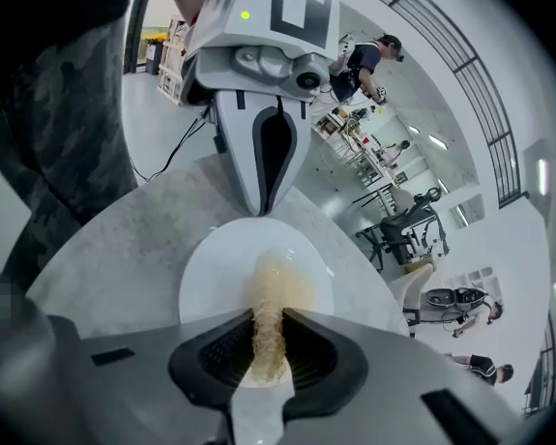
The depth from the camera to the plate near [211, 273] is 10.1 centimetres.
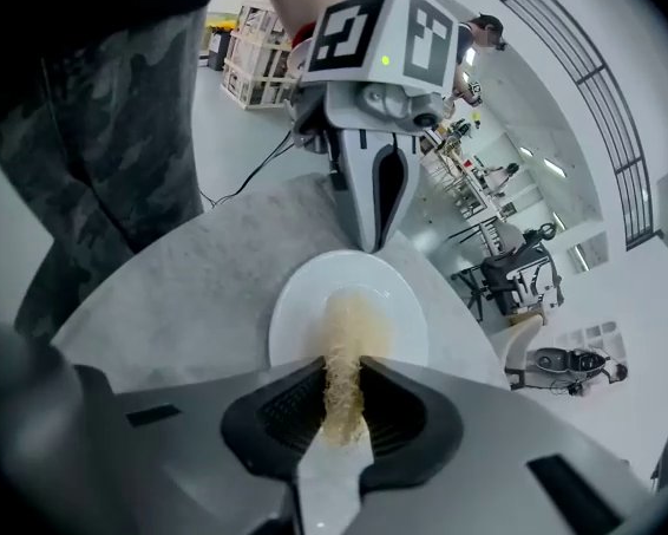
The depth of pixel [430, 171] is 254.5 centimetres.
